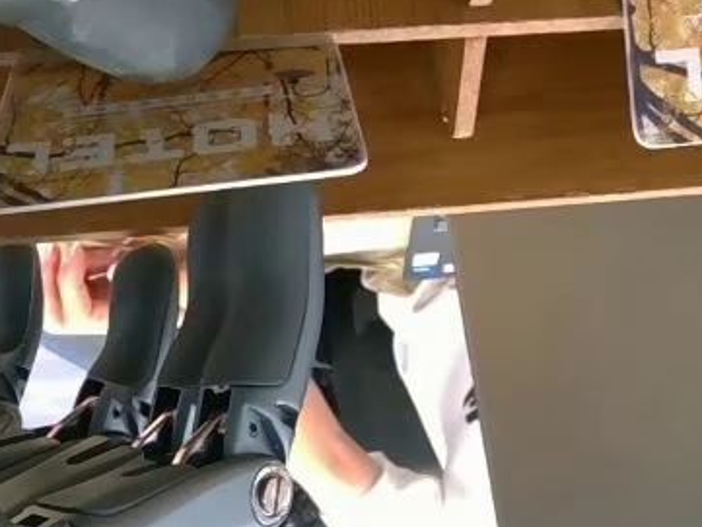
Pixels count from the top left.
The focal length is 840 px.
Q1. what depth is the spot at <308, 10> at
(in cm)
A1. 13.8 centimetres.

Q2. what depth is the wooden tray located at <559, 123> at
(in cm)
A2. 16.4 centimetres.

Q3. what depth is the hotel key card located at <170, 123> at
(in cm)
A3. 12.7 centimetres.

